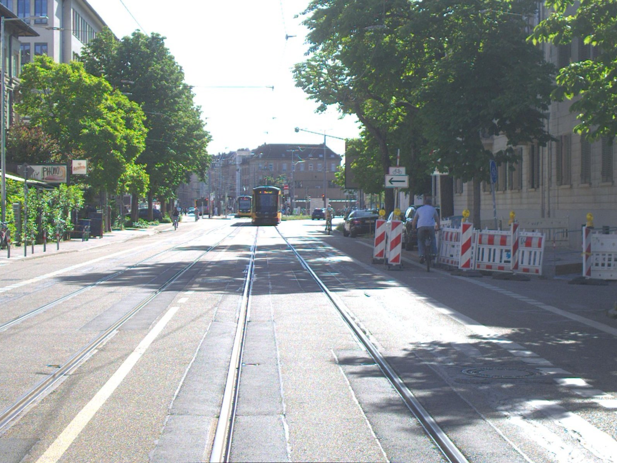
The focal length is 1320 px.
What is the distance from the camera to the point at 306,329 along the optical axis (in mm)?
16454

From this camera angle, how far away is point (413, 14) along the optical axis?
4282 cm

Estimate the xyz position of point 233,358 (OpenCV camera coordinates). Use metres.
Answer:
(-0.77, 1.29, 13.54)

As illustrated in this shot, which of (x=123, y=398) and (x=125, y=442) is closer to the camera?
(x=125, y=442)

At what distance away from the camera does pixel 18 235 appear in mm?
48612

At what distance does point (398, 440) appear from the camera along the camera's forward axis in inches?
350

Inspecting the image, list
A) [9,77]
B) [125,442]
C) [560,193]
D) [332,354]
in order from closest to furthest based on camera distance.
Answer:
[125,442]
[332,354]
[560,193]
[9,77]

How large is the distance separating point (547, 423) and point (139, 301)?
12376mm

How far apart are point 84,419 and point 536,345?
6807mm

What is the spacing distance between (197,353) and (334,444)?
5319 mm

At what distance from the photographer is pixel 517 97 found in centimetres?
3491

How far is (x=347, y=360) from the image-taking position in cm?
1332

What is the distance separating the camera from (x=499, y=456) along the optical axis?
8.16 metres

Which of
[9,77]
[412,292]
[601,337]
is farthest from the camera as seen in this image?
[9,77]

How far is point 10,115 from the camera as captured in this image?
77737 mm

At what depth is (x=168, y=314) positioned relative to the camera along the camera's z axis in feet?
61.7

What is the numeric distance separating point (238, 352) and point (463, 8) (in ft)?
86.7

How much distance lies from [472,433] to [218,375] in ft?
11.8

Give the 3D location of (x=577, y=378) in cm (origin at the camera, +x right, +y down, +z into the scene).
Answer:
(244, 132, 1205)

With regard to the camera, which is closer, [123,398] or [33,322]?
[123,398]

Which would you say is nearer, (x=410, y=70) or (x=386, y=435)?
(x=386, y=435)

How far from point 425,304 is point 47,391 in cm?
1053

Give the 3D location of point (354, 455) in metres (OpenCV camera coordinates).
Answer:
(0.29, 1.38, 8.23)
